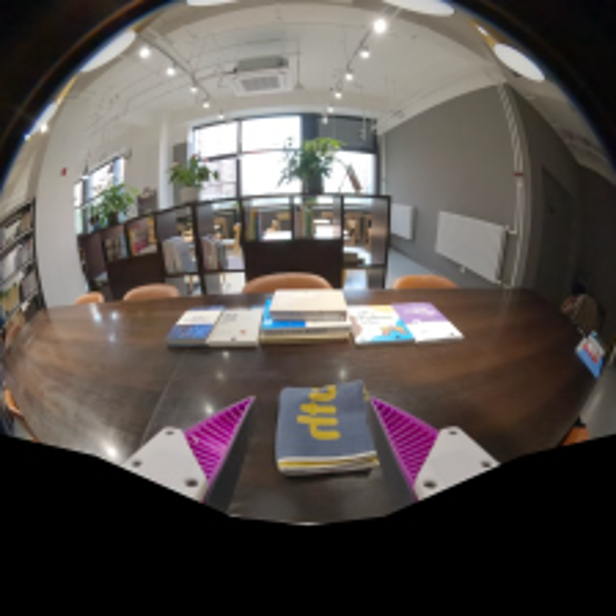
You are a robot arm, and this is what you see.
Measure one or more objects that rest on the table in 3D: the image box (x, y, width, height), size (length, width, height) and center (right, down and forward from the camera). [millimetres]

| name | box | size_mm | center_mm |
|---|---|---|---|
| stack of books | [275, 380, 105, 96] | [176, 167, 51] | [31, 221, 395] |

